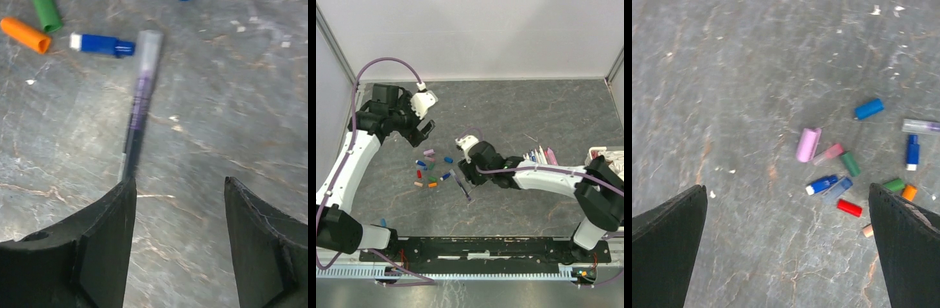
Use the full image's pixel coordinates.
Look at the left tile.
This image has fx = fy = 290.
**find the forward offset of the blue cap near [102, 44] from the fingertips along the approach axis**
8.9 cm from the fingertips.

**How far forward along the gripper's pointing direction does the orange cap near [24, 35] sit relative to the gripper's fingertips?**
Roughly 9.9 cm.

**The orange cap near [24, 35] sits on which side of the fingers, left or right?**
Confirmed: left.

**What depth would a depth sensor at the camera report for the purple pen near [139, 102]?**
Estimated at 19.8 cm.

